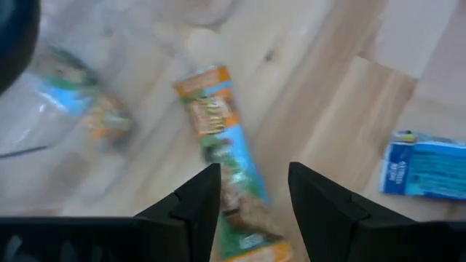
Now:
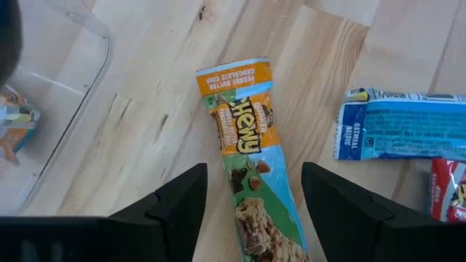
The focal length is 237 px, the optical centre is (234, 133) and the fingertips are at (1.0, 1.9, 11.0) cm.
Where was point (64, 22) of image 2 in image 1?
[160, 56]
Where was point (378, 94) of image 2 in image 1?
[425, 138]
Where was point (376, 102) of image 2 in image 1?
[423, 145]
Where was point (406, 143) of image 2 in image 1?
[451, 185]
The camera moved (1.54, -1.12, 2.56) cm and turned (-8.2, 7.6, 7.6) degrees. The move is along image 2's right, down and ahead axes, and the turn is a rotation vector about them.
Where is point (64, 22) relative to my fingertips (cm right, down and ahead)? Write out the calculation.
In image 1: (160, 56)
Lens distortion: small
Corrected for the turn = (160, 56) rotated by (8.2, -7.6, -7.6) degrees = (105, 25)
Shift in x = 105 − 64 = 41 px
Pixels from centre = 105 − 234 = -129 px
Depth = (focal length × move right − pixels from centre × move ahead) / shift = (237 × 1.54 − (-129) × 2.56) / 41 = (364.98 − (-330.24)) / 41 = 695.22 / 41 = 17.0 cm
Right of the camera ≈ -12.4 cm
Down from the camera ≈ -8.1 cm
Offset = (right, down, depth) − fingertips = (-12.4, -8.1, 17.0) − (1.0, 1.9, 11.0) = (-13.4, -10.0, 6.0) cm
Is that point where the fingertips would close? no
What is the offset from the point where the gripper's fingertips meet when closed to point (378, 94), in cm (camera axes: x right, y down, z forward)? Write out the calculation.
In image 1: (425, 138)
Lens distortion: small, but the point shifts too little to triangulate reliably
Depth ≈ 12.9 cm
Right of the camera = (x − centre x) × depth / focal length = (378 − 234) × 12.9 / 237 = 7.8 cm
Down from the camera = (y − centre y) × depth / focal length = (94 − 133) × 12.9 / 237 = -2.1 cm
Offset = (right, down, depth) − fingertips = (7.8, -2.1, 12.9) − (1.0, 1.9, 11.0) = (6.8, -4.0, 1.9) cm
Is that point where the fingertips would close? no
